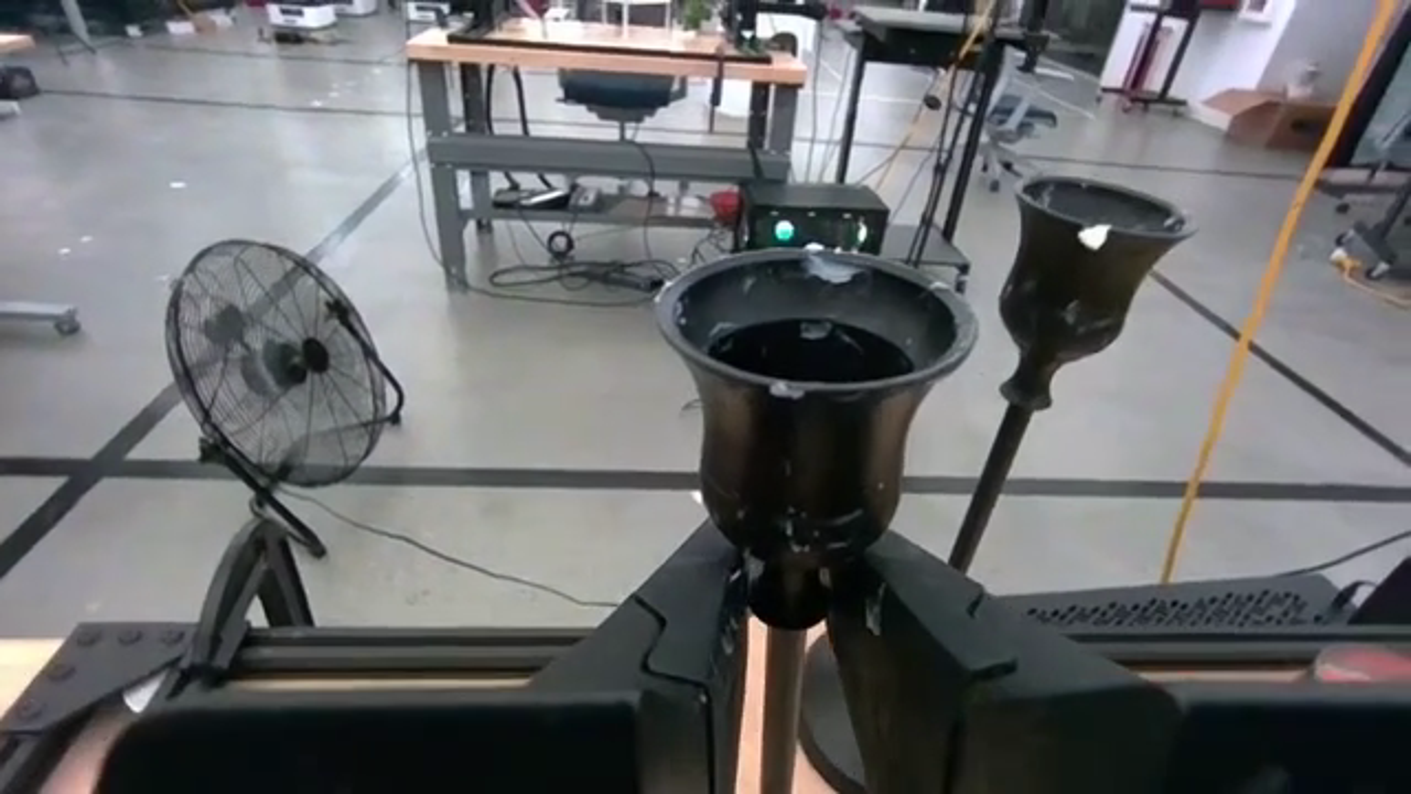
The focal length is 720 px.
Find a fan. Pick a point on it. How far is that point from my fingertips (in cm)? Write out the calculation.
Where the fingertips would meet: at (777, 528), depth ~ 11.0 cm
Fan: at (281, 376), depth ~ 148.0 cm
Forward = object depth - fingertip depth = 148.0 - 11.0 = 137.0 cm
Right of the fingertips ~ -90.9 cm
Down from the fingertips ~ -7.7 cm
Distance = sqrt(forward**2 + right**2 + down**2) = sqrt(137.0**2 + (-90.9)**2 + (-7.7)**2) = 164.6 cm
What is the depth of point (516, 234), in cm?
311.8
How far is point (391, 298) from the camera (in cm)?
254.3
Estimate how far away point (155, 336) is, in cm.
215.4
